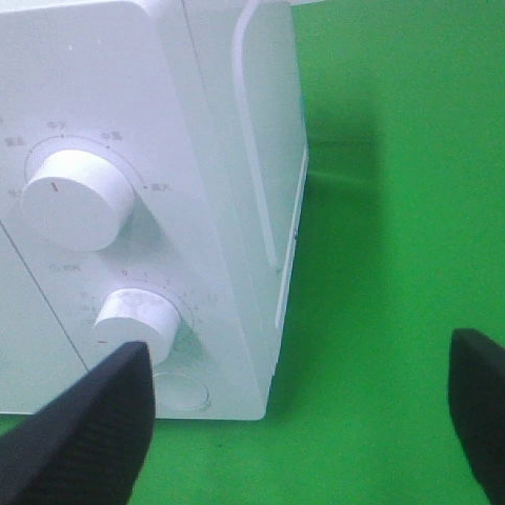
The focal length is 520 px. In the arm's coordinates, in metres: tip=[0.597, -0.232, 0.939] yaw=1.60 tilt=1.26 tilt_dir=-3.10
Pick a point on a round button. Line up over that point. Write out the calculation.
Round button: pixel (78, 200)
Spot straight below the gripper: below the picture
Offset right in the picture ≈ -0.078 m
Offset up in the picture ≈ 0.084 m
Picture right, in the arm's axes = (cos(yaw), sin(yaw)) = (cos(1.60), sin(1.60)) = (-0.029, 1.000)
Picture up, in the arm's axes = (-sin(yaw), cos(yaw)) = (-1.000, -0.029)
Move = offset right * picture right + offset up * picture up = -0.078 * (-0.029, 1.000) + 0.084 * (-1.000, -0.029) = (-0.082, -0.080) m
Goal = tip + move = (0.597, -0.232) + (-0.082, -0.080) = (0.515, -0.312) m
Distance to move = sqrt((-0.082)^2 + (-0.080)^2) = 0.115 m
Already lined up (within 0.02 m)? 0.115 >= 0.02, so no
